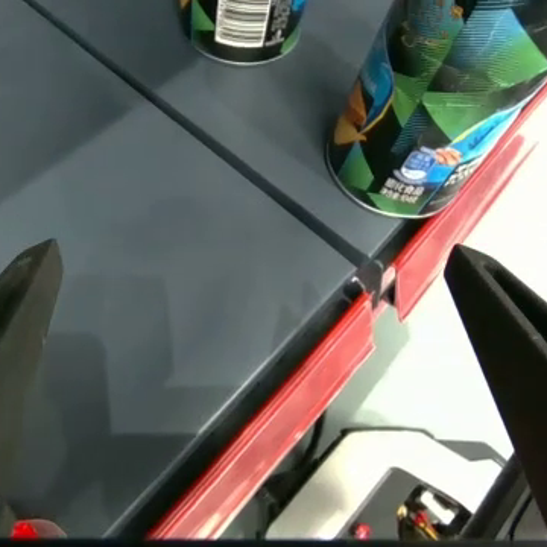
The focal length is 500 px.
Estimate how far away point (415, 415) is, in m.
1.03
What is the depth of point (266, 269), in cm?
21.8
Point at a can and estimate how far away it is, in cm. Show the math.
Pixel: (242, 31)
Edge pixels: (186, 32), (298, 32)
Size in pixels = 298 - 186 = 112 px
Real size ~ 6.0 cm
Distance from the camera = focal length * real size / size in pixels = 500 * 6.0 / 112 = 26.8 cm
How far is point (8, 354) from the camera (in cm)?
9.5
